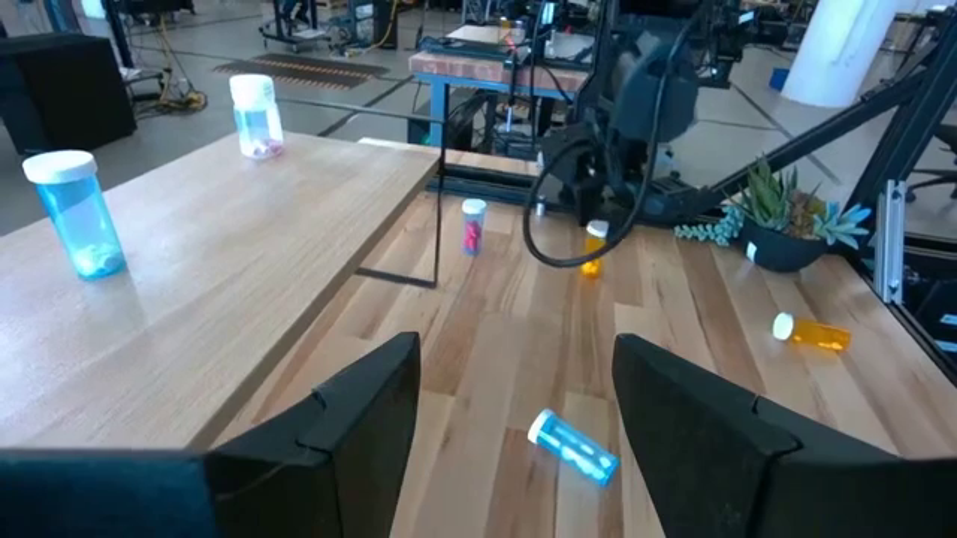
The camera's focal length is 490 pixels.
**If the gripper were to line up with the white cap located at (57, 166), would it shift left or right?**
Left

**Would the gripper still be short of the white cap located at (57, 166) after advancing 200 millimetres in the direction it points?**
No

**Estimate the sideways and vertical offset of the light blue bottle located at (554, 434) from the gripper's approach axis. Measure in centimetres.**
4 centimetres to the right and 17 centimetres down

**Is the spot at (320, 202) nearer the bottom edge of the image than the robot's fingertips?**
No

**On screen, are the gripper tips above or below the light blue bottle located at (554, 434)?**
Above

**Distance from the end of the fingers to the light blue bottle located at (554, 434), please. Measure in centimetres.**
Around 26 centimetres

